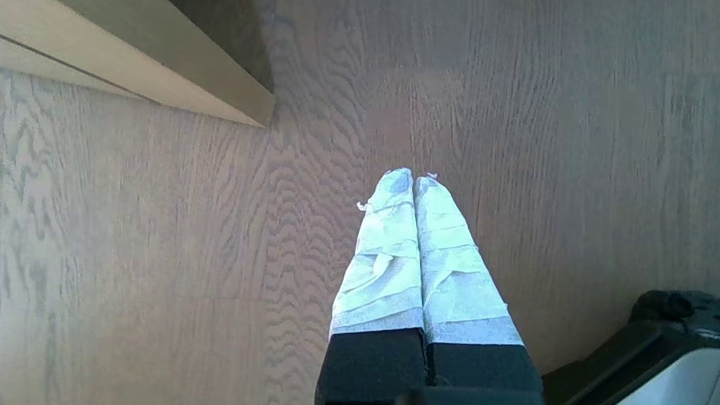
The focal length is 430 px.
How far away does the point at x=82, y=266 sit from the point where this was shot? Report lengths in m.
0.610

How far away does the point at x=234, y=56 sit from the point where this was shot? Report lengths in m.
0.600

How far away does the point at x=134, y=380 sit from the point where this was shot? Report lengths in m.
0.610

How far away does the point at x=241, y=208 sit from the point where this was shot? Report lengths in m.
0.596

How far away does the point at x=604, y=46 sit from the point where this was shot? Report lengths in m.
0.573

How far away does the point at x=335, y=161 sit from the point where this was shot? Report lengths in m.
0.591

